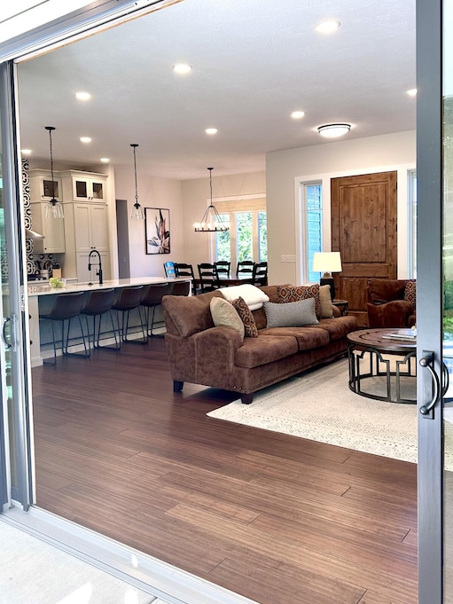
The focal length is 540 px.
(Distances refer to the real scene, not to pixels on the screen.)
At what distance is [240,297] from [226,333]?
77 centimetres

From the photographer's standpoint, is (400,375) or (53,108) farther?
(53,108)

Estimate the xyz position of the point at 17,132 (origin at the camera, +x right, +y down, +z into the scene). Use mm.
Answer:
(-1054, -853, 2681)

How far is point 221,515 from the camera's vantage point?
277 centimetres

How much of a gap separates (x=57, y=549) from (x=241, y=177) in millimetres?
10335

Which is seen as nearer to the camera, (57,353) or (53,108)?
(53,108)

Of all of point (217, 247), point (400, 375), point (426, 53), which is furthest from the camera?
point (217, 247)

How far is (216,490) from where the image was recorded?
10.0ft

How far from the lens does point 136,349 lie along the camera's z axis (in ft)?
24.0

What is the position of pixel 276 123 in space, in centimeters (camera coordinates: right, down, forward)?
(65, -233, 696)

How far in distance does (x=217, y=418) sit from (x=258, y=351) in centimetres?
68

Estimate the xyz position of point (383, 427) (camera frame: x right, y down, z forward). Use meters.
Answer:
(1.13, 0.90, 3.95)

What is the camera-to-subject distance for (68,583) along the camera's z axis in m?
2.27

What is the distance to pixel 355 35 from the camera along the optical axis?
4021 mm

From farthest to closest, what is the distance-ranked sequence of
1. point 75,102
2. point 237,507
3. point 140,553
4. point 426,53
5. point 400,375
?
point 75,102, point 400,375, point 237,507, point 140,553, point 426,53

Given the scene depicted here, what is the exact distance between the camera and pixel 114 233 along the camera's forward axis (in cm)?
1049

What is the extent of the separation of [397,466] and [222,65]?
3470 millimetres

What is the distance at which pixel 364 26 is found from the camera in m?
3.83

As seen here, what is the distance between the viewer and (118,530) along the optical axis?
8.64ft

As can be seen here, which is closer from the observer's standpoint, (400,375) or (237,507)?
(237,507)

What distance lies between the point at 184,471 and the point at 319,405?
5.16 feet

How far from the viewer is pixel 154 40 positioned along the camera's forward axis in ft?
13.0

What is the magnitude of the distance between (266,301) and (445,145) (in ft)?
15.4
